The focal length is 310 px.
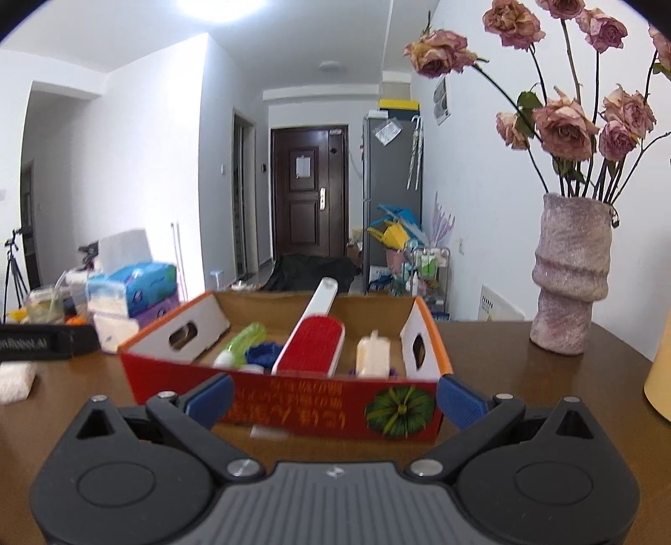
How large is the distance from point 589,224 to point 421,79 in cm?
288.9

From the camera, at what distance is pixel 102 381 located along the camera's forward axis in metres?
0.323

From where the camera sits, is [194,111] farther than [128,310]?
Yes

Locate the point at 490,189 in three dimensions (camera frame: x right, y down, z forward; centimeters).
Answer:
(70.4, -52.3, 124.7)

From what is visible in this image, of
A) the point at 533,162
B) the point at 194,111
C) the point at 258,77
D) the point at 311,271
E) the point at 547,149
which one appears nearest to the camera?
the point at 547,149

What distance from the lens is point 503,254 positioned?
115.3 cm

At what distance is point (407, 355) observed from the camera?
38.8cm

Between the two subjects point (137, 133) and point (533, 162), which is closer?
point (533, 162)

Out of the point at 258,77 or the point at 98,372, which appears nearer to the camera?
the point at 98,372

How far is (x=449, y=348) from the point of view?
43.8 cm

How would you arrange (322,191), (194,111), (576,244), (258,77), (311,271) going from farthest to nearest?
(322,191) > (258,77) > (194,111) > (311,271) > (576,244)

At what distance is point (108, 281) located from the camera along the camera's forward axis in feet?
1.170

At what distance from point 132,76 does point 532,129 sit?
3560 millimetres

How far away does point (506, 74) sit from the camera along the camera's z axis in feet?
2.853

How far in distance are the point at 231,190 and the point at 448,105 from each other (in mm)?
2443

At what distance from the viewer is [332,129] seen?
411.8 centimetres

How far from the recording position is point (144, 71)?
78.36 inches

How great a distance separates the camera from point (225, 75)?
2489mm

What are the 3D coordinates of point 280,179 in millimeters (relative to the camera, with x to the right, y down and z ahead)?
(-863, -1865, 4407)

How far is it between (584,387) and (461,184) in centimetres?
161.7

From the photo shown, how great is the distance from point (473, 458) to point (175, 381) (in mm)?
275

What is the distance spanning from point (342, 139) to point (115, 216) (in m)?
3.248

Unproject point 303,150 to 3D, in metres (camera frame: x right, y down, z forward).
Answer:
(-0.503, -2.278, 4.257)
